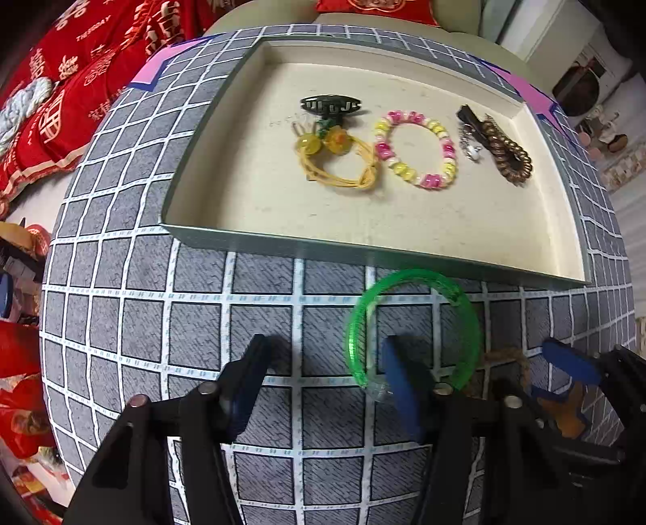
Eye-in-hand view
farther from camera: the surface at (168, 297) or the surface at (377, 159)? the surface at (377, 159)
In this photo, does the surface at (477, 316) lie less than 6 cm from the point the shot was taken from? nope
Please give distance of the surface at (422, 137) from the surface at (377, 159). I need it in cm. 4.8 cm
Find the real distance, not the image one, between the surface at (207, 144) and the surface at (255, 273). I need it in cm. 8.6 cm
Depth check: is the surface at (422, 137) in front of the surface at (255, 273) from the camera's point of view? nope
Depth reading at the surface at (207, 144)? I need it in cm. 12.3 cm
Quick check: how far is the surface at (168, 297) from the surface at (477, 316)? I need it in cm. 17.5 cm
